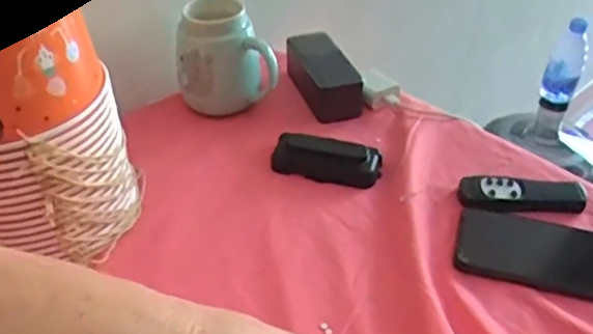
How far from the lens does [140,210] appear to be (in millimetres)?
591

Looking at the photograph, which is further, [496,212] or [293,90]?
[293,90]

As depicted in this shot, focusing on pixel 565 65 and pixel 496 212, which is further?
pixel 565 65

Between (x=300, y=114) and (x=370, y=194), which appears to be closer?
(x=370, y=194)

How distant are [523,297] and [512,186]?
129 mm

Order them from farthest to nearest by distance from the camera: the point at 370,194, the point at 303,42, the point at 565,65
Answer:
1. the point at 565,65
2. the point at 303,42
3. the point at 370,194

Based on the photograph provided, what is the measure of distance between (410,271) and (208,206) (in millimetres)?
199

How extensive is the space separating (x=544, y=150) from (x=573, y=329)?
3.213 ft

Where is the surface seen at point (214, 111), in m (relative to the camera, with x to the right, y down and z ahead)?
(-0.094, -0.063, 0.714)

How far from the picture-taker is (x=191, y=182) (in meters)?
0.63

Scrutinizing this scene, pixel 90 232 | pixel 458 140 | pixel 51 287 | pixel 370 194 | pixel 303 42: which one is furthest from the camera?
pixel 303 42

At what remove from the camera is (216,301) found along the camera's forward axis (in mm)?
516

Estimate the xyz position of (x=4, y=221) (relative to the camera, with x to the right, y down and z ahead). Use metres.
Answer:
(-0.227, 0.042, 0.489)

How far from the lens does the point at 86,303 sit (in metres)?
0.20

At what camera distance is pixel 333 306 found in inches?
19.71

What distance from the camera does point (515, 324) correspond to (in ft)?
1.60

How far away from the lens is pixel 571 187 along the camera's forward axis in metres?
0.59

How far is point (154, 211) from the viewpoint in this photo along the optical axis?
0.59 m

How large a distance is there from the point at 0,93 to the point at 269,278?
0.25 meters

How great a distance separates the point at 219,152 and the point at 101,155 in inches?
6.77

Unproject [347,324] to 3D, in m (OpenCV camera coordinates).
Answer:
(0.040, 0.122, 0.487)

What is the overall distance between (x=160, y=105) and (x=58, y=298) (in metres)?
0.55

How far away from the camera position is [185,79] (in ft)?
2.29
